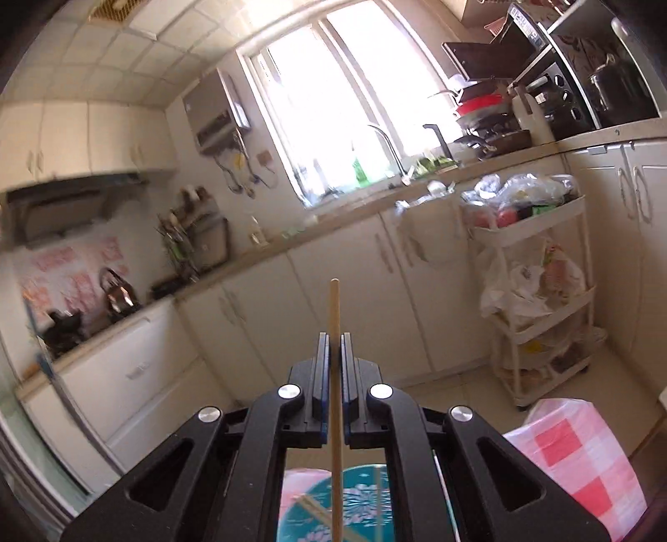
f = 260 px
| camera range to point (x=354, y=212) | 0.851 meters. |
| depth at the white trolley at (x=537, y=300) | 0.562 meters. |
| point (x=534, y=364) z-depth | 0.586 meters. |
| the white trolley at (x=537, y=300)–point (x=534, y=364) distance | 0.207 meters. |
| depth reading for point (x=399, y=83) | 1.163 meters. |
